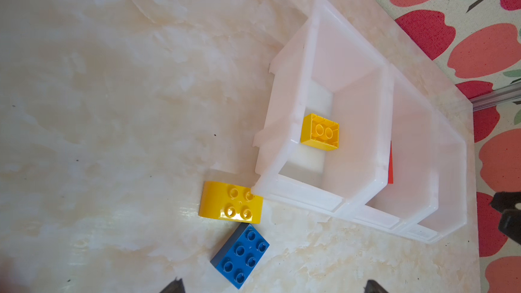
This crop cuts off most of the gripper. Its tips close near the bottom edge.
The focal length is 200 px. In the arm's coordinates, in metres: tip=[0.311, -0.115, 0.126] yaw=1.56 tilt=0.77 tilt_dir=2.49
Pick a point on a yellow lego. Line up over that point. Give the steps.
Yellow lego: at (229, 202)
Spot straight below the gripper: (210, 246)
Error right in the image ≈ 0.010 m
Error up in the image ≈ 0.040 m
Image right, in the arm's axes = (cos(yaw), sin(yaw)) = (cos(1.56), sin(1.56)) = (0.011, 1.000)
Image up, in the arm's axes = (-sin(yaw), cos(yaw)) = (-1.000, 0.011)
Move = error right × image right + error up × image up = 0.010 × (0.011, 1.000) + 0.040 × (-1.000, 0.011) = (-0.040, 0.010) m
New position = tip + move = (0.311, -0.115) + (-0.040, 0.010) = (0.271, -0.105) m
Distance to move = √((-0.040)² + 0.010²) = 0.041 m
Already lined up (within 0.02 m)? 0.041 ≥ 0.02, so no
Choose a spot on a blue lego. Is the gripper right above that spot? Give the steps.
Blue lego: at (235, 260)
Spot straight below the gripper: (210, 246)
Error right in the image ≈ 0.017 m
Error up in the image ≈ -0.010 m
Image right, in the arm's axes = (cos(yaw), sin(yaw)) = (cos(1.56), sin(1.56)) = (0.011, 1.000)
Image up, in the arm's axes = (-sin(yaw), cos(yaw)) = (-1.000, 0.011)
Move = error right × image right + error up × image up = 0.017 × (0.011, 1.000) + (-0.010) × (-1.000, 0.011) = (0.010, 0.017) m
New position = tip + move = (0.311, -0.115) + (0.010, 0.017) = (0.321, -0.098) m
Distance to move = √(0.010² + 0.017²) = 0.01972 m
Lined up (within 0.02 m)? 0.01972 < 0.02, so yes
